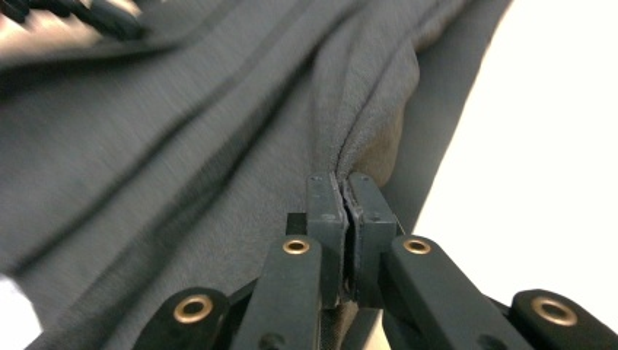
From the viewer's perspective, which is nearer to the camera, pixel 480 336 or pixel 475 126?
pixel 480 336

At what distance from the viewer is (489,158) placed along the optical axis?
0.193 metres

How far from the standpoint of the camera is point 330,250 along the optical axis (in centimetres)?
7.8

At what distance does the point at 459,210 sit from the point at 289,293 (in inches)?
6.05

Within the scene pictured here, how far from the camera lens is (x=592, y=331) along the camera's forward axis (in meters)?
0.050

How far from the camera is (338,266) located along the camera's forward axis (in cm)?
7.9

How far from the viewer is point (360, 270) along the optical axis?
7.9 cm

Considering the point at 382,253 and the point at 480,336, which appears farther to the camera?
the point at 382,253

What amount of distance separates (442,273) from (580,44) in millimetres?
259

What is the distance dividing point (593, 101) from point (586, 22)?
73 millimetres

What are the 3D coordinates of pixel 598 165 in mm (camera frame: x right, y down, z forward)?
(170, -5, 185)

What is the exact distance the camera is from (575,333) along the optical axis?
0.162 ft

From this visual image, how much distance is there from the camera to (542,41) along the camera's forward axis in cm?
22.8

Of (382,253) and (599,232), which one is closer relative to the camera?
(382,253)

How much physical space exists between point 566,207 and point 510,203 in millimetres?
29

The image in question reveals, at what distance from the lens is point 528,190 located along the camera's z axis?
0.183 meters

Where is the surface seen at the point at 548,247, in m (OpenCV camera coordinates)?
(0.129, 0.039, 0.169)
